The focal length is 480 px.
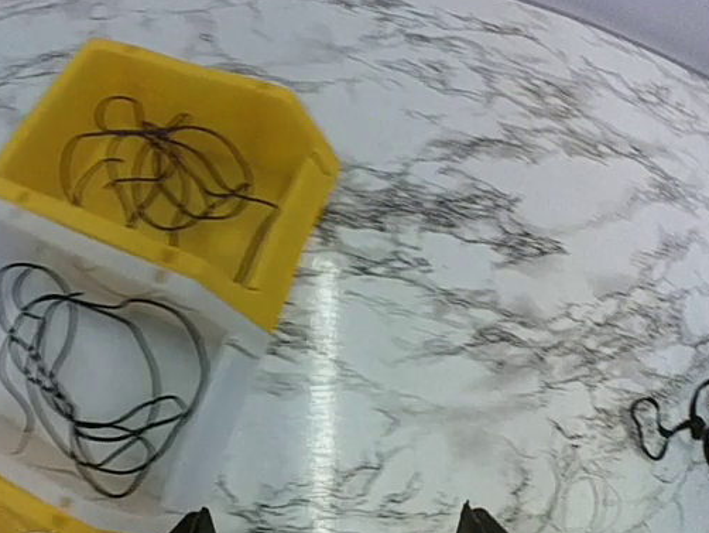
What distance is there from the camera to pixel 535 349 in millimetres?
317

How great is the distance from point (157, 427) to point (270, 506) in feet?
0.260

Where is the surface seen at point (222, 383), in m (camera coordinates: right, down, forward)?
(-0.066, 0.058, 0.227)

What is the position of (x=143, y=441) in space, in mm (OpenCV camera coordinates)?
(-120, 99, 240)

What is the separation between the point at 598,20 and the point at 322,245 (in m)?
0.496

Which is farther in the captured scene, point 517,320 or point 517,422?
point 517,320

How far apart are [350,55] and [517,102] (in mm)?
156

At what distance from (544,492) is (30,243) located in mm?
350

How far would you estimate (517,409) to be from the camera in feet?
0.979

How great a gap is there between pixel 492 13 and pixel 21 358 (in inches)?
20.61

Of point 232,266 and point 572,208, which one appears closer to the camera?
point 232,266

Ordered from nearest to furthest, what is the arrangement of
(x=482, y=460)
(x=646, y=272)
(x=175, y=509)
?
(x=175, y=509) → (x=482, y=460) → (x=646, y=272)

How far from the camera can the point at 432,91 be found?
384mm

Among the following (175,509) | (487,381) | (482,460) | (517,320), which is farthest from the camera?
(517,320)

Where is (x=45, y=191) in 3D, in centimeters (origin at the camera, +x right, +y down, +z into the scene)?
(-18.6, -4.7, 24.5)

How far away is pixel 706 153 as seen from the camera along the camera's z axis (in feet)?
1.522

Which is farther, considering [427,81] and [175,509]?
[427,81]

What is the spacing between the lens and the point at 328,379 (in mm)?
281

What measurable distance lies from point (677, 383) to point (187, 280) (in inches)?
15.20

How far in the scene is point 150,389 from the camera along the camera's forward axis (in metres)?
0.252

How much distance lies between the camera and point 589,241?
1.193ft

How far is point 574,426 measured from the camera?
30.3cm

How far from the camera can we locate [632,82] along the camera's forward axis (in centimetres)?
47.0
